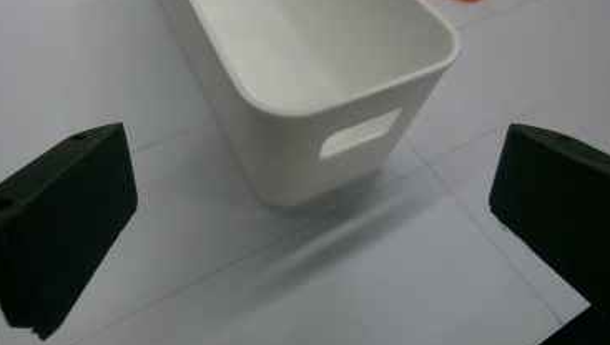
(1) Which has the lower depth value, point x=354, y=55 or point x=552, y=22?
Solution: point x=354, y=55
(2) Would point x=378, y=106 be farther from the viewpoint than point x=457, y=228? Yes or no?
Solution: no
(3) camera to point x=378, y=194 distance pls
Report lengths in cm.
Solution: 21.8 centimeters
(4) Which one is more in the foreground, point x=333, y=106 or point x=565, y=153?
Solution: point x=565, y=153
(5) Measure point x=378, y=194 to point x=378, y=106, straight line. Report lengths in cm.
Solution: 8.4 centimeters
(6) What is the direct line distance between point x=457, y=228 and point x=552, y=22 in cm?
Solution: 23.1 centimeters
